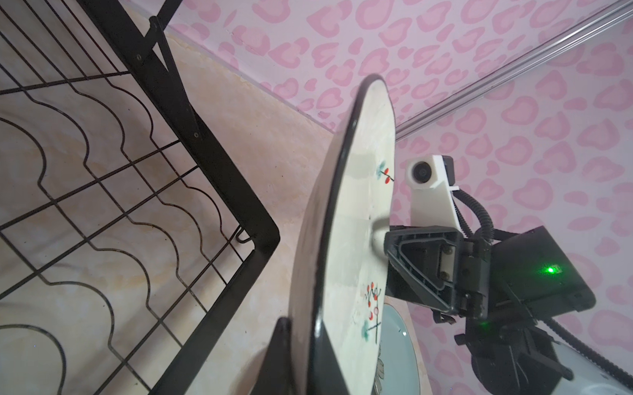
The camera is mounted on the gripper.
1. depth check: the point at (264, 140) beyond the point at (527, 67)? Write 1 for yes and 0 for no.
0
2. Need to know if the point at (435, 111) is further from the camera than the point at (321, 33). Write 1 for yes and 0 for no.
1
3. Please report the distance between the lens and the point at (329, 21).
about 46.6 cm
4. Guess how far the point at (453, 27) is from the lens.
about 54.8 cm
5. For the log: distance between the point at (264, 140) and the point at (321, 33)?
about 22.5 cm
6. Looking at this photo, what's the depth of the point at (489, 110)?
about 72.3 cm
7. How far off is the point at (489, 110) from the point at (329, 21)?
about 52.1 cm
